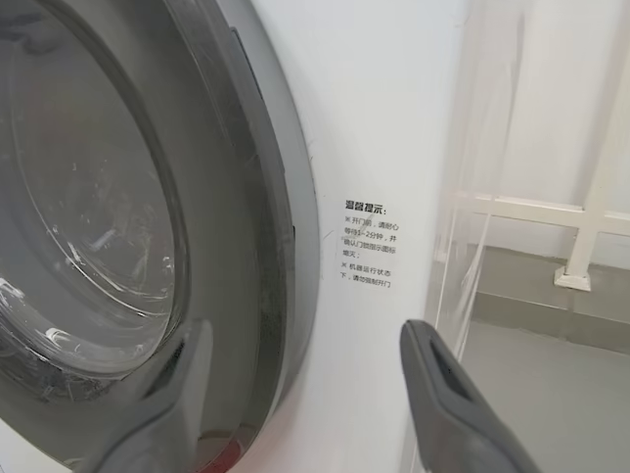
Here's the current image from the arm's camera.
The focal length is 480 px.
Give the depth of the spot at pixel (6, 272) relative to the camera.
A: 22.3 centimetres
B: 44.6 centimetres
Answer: B
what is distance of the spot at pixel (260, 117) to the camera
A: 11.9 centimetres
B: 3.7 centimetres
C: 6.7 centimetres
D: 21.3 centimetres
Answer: D
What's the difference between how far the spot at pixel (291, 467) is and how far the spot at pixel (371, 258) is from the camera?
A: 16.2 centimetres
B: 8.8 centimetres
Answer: B
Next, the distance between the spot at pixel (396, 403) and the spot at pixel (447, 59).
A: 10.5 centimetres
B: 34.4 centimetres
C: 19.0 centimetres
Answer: C
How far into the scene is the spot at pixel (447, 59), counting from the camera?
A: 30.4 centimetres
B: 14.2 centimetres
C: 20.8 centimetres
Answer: C
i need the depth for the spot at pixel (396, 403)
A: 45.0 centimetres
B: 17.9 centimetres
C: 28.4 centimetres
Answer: C
